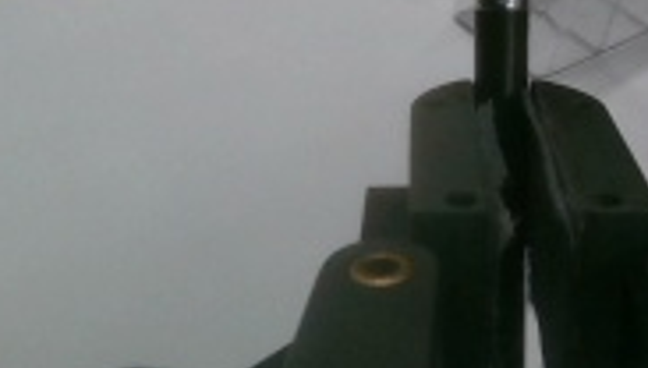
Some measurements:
point [72, 348]/point [8, 12] closer to camera = Point [72, 348]
farther-by point [69, 1] vs point [253, 316] = 4.0 inches
point [274, 327] camera depth = 9.1 inches
point [115, 203] depth value = 10.2 inches
point [394, 122] ↔ point [115, 203] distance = 4.1 inches
point [394, 122] distance from lens = 11.6 inches
point [253, 316] / point [274, 327] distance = 0.3 inches
